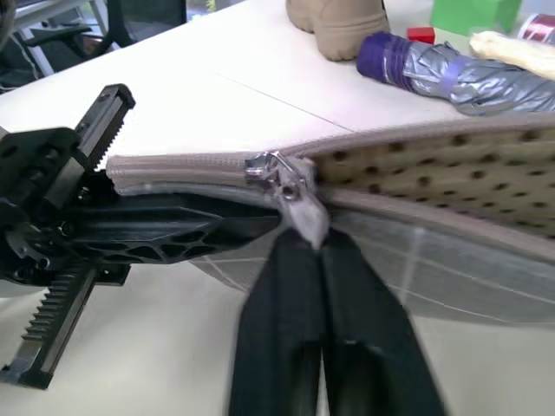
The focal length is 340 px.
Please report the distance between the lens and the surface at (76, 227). 10.7cm.
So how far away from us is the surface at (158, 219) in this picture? 9.9cm.
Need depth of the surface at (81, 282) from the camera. 12.3cm.
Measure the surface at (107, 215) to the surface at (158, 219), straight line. 1.9cm.
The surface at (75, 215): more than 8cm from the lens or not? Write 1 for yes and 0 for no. 1
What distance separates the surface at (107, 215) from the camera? 10.5cm.
